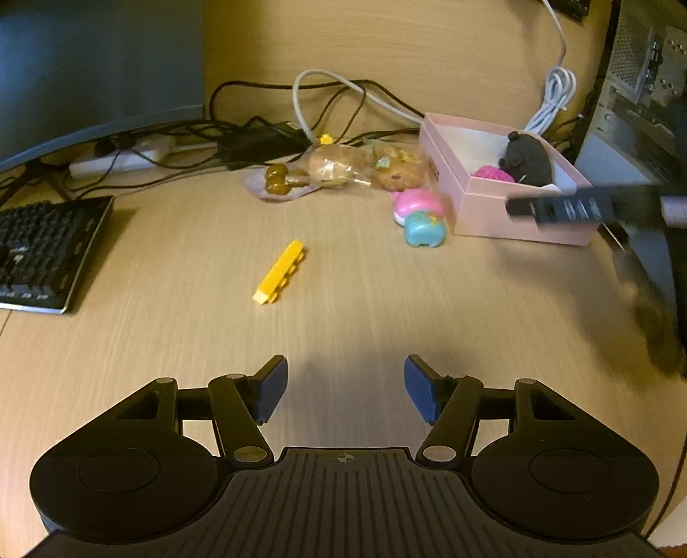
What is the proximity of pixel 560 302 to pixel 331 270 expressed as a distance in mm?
223

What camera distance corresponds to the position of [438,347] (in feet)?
0.73

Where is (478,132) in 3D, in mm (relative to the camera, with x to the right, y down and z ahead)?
(198, -223, 411)

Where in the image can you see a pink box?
[490,216]

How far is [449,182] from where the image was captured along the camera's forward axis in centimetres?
30.5

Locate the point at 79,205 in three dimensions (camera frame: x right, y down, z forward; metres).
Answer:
(-0.274, -0.080, 0.241)

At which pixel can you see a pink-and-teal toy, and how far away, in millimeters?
(420,216), 281 millimeters

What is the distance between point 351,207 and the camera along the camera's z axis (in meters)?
0.33

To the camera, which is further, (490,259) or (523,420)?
(490,259)

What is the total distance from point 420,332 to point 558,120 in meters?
0.47

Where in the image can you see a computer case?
[635,107]

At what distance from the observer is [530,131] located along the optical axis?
415 mm

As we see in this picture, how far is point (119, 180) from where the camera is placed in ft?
1.15

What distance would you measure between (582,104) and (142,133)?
2.363 feet

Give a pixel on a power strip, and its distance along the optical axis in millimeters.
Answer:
[124,156], 353 millimeters

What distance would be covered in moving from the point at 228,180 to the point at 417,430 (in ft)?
1.08

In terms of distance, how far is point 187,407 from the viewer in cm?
8.5

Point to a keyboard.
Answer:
[38,253]

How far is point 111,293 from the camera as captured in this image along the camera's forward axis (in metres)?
0.23

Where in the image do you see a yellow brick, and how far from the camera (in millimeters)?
[279, 272], 242 millimeters

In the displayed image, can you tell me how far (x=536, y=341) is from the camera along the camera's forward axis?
232 millimetres

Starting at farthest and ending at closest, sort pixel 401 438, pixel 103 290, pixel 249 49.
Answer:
pixel 249 49 → pixel 103 290 → pixel 401 438

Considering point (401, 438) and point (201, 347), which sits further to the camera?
point (201, 347)
